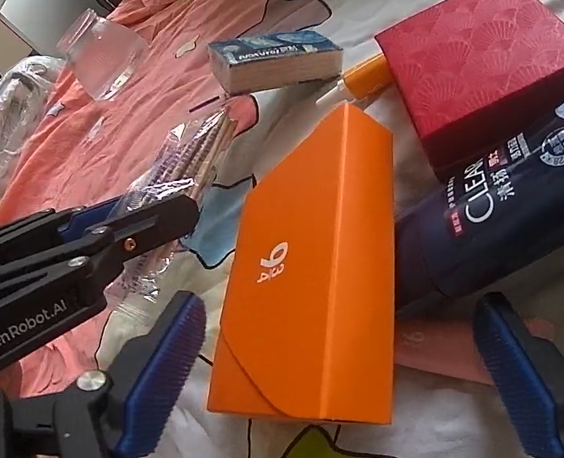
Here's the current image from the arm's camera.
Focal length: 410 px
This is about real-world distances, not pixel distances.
### Checking: how far is the spot at (422, 394) from the spot at (551, 164)? Tell me briefly.
It comes to 8.2 centimeters.

### Checking: how far is the spot at (193, 162) from the spot at (45, 129)? Tell me briefly.
It comes to 44.6 centimeters.

### Checking: how far is the spot at (35, 381) from the spot at (127, 108)? Tell me briefly.
It comes to 28.5 centimeters.

